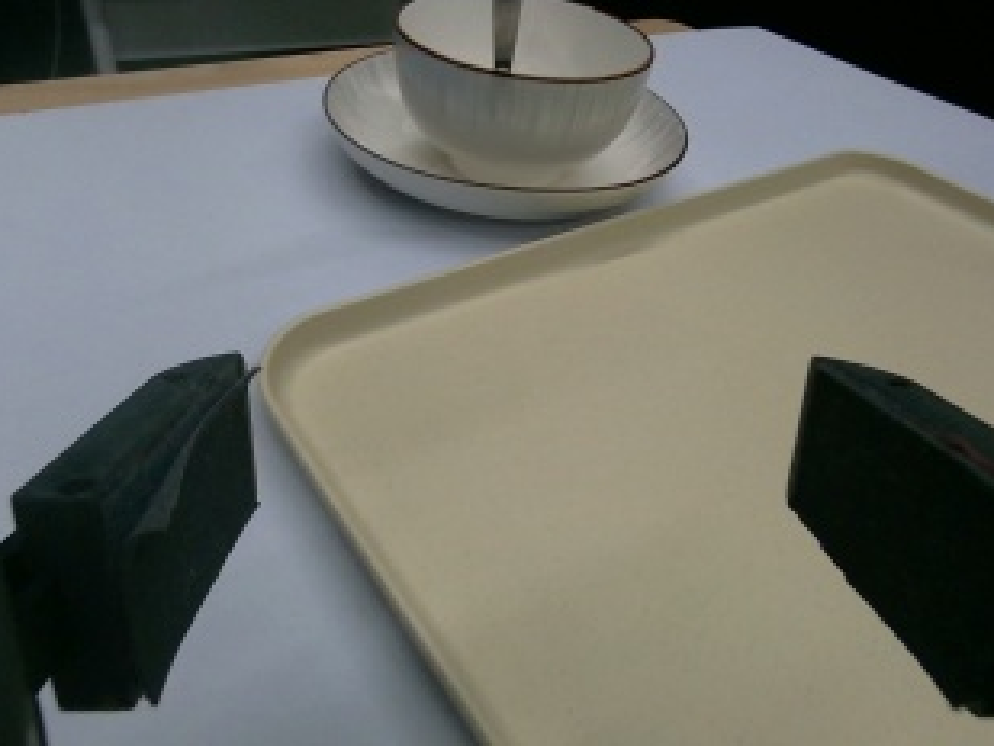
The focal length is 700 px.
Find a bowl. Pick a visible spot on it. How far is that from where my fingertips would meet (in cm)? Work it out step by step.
Where the fingertips would meet: at (516, 407), depth: about 11.4 cm
Bowl: at (525, 120), depth: about 28.1 cm
Ahead = object depth - fingertip depth = 28.1 - 11.4 = 16.7 cm
Right of the fingertips: about 1.8 cm
Down from the fingertips: about -10.4 cm
Distance = sqrt(ahead^2 + right^2 + down^2) = sqrt(16.7^2 + 1.8^2 + (-10.4)^2) = 19.8 cm
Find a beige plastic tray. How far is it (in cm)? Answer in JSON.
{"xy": [535, 409], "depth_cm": 23.2}
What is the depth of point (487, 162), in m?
0.304
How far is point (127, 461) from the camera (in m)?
0.068
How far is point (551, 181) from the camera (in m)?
0.322
